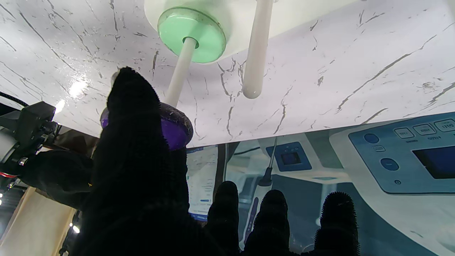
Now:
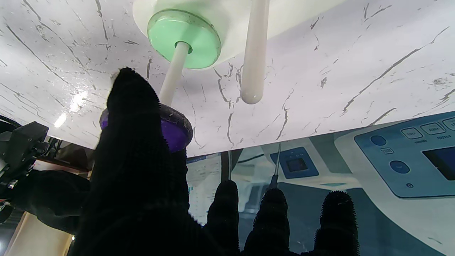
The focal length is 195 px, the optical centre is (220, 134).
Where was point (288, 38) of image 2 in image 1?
[289, 38]
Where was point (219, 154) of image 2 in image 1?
[217, 146]
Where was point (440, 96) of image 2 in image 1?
[429, 99]
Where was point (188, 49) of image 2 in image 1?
[195, 45]
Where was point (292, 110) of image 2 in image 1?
[289, 106]
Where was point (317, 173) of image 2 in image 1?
[310, 167]
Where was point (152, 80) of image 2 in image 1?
[157, 71]
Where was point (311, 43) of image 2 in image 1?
[310, 43]
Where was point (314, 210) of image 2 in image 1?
[306, 202]
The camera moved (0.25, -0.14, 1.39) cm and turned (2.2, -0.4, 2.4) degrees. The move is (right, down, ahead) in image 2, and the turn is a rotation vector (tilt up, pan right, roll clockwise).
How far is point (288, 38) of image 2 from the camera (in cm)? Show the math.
In image 1: (289, 38)
Lens distortion: small
Without the rotation = (289, 38) rotated by (-2.2, 0.4, -2.4) degrees = (285, 44)
Disparity in y = 44 − 38 = 6 px, too small to triangulate
Depth ≈ 16.3 cm
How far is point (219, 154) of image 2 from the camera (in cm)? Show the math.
In image 1: (217, 146)
Lens distortion: small
Without the rotation = (217, 146) rotated by (-2.2, 0.4, -2.4) degrees = (219, 154)
Disparity in x = 219 − 219 = 0 px, too small to triangulate
Depth ≈ 76.3 cm
